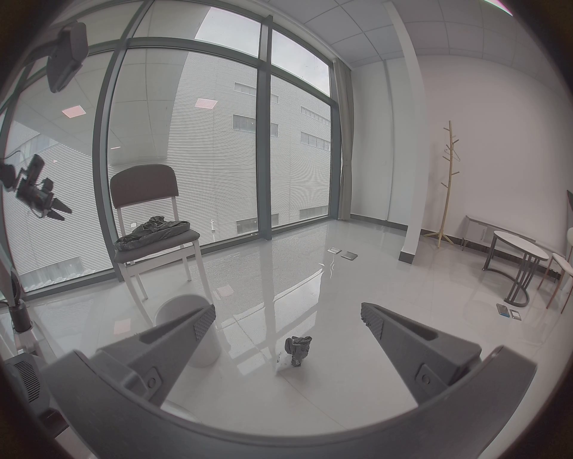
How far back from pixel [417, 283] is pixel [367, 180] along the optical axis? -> 149cm.
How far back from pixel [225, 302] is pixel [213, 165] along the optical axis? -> 51cm.
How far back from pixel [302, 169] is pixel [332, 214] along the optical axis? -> 64cm.
